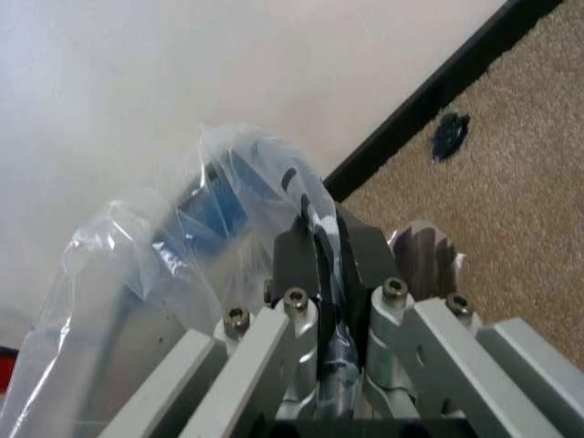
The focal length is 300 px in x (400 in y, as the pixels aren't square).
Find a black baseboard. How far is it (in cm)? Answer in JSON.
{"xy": [504, 29], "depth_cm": 37.7}
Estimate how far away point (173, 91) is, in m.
0.39
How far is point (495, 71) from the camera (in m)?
0.39
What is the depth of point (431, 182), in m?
0.41
